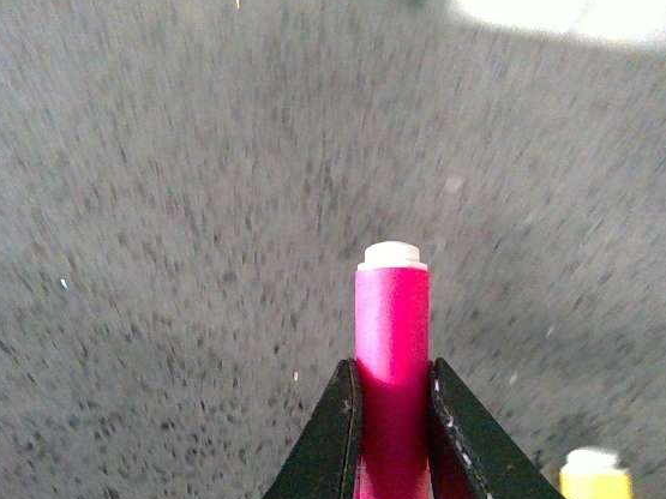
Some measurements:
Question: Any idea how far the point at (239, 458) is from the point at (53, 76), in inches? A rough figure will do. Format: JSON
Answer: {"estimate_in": 7}

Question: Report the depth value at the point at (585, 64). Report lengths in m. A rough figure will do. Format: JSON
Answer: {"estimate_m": 0.18}

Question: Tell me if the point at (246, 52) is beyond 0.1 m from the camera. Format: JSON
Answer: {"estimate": true}

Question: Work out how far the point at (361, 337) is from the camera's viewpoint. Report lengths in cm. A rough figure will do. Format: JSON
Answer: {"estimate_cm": 9}

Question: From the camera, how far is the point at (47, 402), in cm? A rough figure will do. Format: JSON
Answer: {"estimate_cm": 14}

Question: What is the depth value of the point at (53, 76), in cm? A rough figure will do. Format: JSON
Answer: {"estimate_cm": 19}

